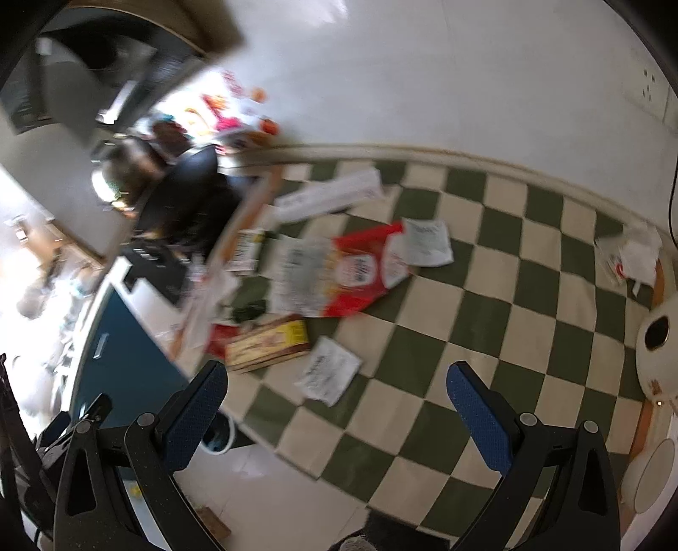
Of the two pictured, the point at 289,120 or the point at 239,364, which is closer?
the point at 239,364

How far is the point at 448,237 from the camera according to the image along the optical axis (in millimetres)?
379

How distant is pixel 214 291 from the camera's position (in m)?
0.498

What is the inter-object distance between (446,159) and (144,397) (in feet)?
5.441

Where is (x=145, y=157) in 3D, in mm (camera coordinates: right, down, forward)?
(-652, -445, 640)

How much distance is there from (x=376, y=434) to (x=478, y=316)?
0.671 feet

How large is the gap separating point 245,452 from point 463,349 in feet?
4.188

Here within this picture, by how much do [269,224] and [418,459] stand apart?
1.641 feet

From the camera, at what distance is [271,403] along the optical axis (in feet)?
1.175

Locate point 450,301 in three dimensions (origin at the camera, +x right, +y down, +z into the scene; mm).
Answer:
(158, 20, 339)

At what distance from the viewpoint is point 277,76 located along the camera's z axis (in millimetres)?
390

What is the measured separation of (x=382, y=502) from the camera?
0.245m

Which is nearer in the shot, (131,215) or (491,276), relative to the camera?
(491,276)

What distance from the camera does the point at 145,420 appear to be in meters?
0.063

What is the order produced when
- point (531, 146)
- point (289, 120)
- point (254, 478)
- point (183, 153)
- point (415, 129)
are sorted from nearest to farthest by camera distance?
point (531, 146), point (415, 129), point (289, 120), point (183, 153), point (254, 478)

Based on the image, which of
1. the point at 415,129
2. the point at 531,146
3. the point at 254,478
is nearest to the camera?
the point at 531,146

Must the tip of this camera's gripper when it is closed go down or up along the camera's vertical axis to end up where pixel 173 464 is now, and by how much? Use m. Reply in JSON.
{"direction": "down", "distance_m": 0.021}

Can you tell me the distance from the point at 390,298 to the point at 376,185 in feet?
0.673

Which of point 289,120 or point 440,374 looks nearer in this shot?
point 440,374

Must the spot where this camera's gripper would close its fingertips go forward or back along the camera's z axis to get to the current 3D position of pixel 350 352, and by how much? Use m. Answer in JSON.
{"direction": "forward", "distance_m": 0.227}

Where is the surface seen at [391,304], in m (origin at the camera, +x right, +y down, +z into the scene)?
(0.078, 0.026, 0.367)

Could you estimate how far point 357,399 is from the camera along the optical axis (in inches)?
12.71

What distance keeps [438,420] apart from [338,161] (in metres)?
0.535

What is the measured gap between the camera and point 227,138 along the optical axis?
650mm

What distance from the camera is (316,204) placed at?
47.8 centimetres

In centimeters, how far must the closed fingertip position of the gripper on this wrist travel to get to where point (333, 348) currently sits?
24.0

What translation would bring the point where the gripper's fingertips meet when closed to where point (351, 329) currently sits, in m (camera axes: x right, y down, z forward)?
(0.020, 0.024, 0.242)
